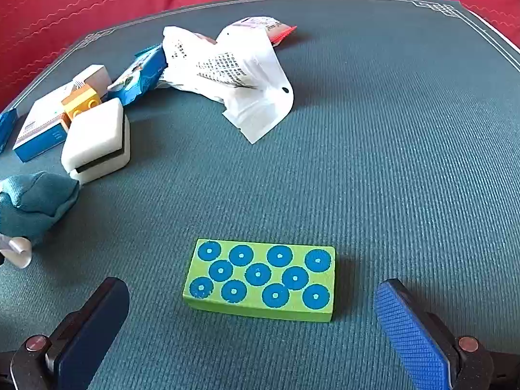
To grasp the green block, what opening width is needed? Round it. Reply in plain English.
Around 3 cm across.
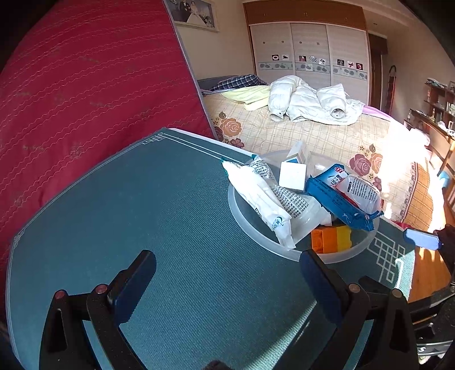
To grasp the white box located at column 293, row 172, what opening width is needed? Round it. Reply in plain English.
Around 3 cm across.
